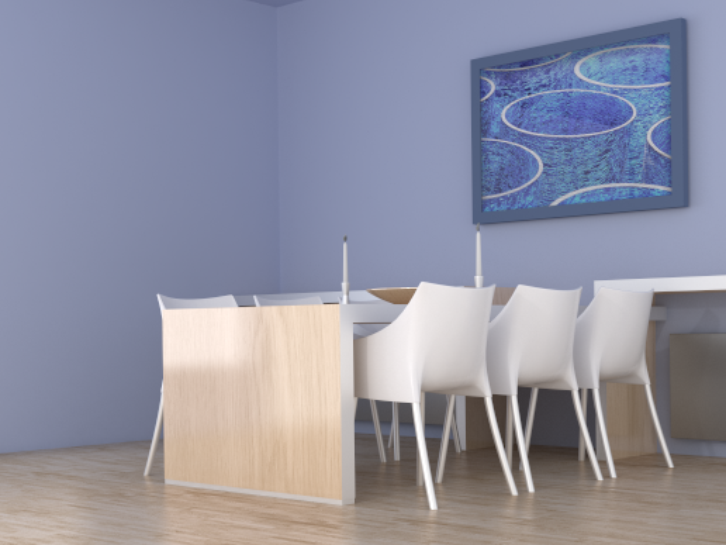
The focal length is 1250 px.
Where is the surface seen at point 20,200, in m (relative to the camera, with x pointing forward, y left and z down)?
(6.59, 1.83, -0.38)

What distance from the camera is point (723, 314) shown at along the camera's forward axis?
236 inches

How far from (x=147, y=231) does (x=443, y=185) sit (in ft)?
5.68

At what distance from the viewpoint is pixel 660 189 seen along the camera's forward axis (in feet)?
20.2

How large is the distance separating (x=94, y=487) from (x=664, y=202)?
9.98 ft

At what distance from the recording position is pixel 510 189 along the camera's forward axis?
22.1ft

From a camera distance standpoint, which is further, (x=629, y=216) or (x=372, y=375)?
(x=629, y=216)

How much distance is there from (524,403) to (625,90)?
171 cm

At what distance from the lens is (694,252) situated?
20.0ft

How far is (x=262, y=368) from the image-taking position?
4705 mm

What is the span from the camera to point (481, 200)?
686cm

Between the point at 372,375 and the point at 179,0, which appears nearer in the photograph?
the point at 372,375

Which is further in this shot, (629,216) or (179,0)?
(179,0)

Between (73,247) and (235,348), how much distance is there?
2346 millimetres

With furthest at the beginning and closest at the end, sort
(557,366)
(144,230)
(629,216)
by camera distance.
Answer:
1. (144,230)
2. (629,216)
3. (557,366)

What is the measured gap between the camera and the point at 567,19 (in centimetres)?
661

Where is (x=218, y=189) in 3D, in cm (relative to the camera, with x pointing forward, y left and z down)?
(765, 89, -51)

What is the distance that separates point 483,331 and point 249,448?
0.99 metres

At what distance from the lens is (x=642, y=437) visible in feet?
20.0

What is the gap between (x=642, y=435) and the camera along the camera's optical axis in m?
6.09

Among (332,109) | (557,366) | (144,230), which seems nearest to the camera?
(557,366)

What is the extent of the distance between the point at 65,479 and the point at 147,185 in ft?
7.95

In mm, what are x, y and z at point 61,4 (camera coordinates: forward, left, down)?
(6847, 1657, -1465)
